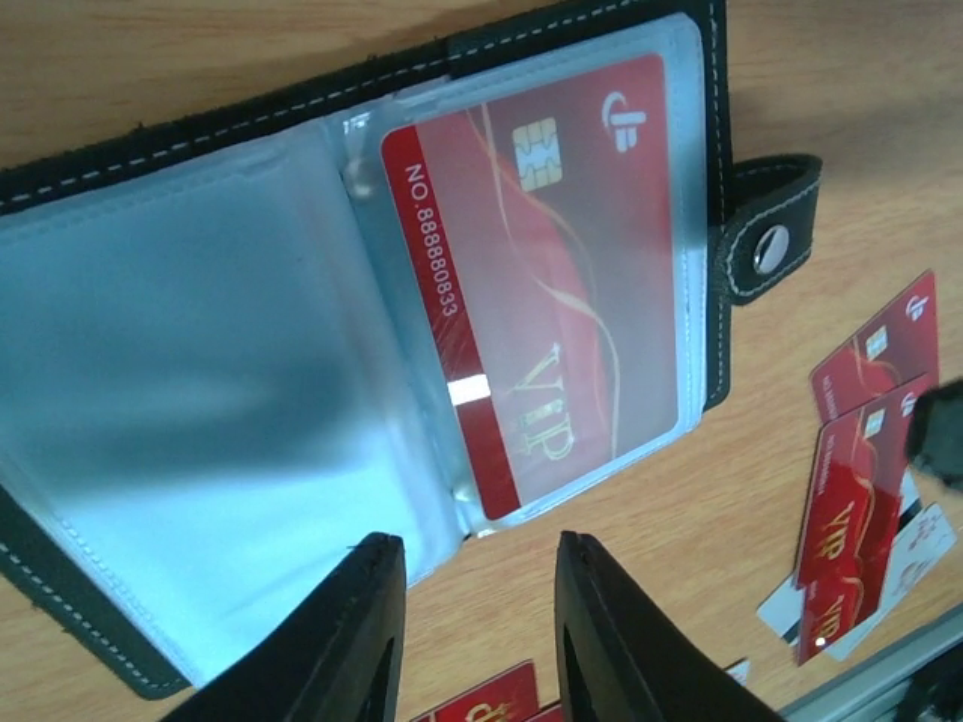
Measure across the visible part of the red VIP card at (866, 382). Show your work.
True size ≈ 5.2 cm
Edges: (824, 420), (937, 321)
Size in the image = √((937 - 824)² + (420 - 321)²) = 150 px
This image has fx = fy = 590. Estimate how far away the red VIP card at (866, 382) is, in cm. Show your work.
Depth = focal length × true size / size in the image = 590 × 5.2 / 150 = 20.5 cm
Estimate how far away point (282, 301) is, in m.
0.092
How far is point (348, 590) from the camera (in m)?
0.073
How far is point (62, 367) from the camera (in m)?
0.084
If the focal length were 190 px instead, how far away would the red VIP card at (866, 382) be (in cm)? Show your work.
Depth = focal length × true size / size in the image = 190 × 5.2 / 150 = 6.6 cm
